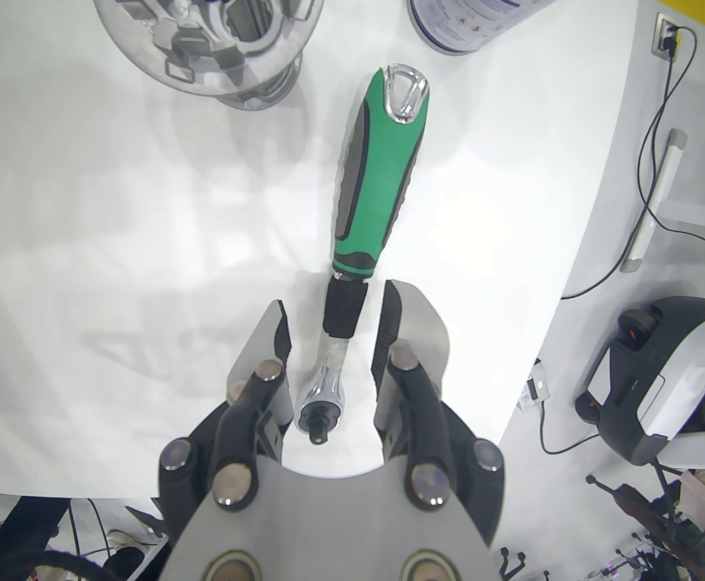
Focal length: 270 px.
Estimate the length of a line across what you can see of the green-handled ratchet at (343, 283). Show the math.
True span ≈ 19.8 cm
Endpoints: (301, 428), (407, 65)
Span in pixels = √((407 - 301)² + (428 - 65)²) = 378 px
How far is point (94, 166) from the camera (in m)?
0.116
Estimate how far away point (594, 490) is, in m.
1.635
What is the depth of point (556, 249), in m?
0.161
